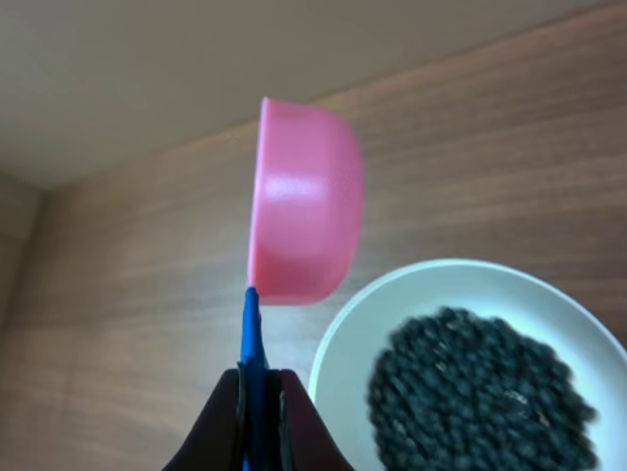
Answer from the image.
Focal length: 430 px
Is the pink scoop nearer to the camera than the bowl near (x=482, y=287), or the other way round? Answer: The pink scoop.
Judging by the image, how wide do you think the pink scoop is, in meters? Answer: Best guess: 0.034 m.
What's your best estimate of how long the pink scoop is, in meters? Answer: 0.064 m.
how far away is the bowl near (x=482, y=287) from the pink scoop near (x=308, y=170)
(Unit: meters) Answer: The distance is about 0.180 m.
